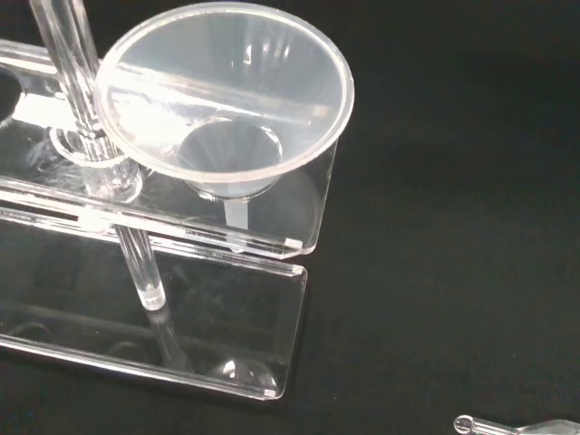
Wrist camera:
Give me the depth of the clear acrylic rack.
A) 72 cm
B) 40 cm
B
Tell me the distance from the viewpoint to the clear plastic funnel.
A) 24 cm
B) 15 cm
A
